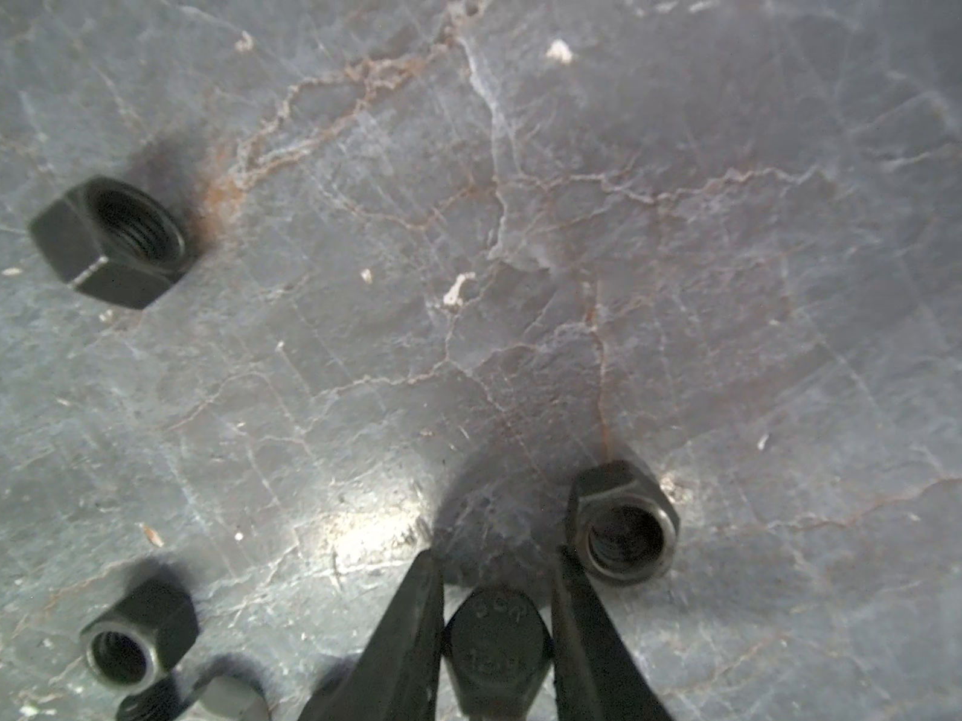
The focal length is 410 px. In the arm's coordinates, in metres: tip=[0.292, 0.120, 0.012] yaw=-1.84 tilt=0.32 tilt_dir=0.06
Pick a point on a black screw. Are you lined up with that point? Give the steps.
Black screw: pixel (496, 647)
Going straight down, the gripper lands at: (493, 578)
Error right in the image ≈ 0.001 m
Error up in the image ≈ -0.009 m
Image right, in the arm's axes = (cos(yaw), sin(yaw)) = (cos(-1.84), sin(-1.84)) = (-0.266, -0.964)
Image up, in the arm's axes = (-sin(yaw), cos(yaw)) = (0.964, -0.266)
Move = error right × image right + error up × image up = 0.001 × (-0.266, -0.964) + (-0.009) × (0.964, -0.266) = (-0.009, 0.001) m
Target = tip + move = (0.292, 0.120) + (-0.009, 0.001) = (0.283, 0.121) m
Length of the move = √((-0.009)² + 0.001²) = 0.009 m
Lined up (within 0.02 m)? 0.009 < 0.02, so yes
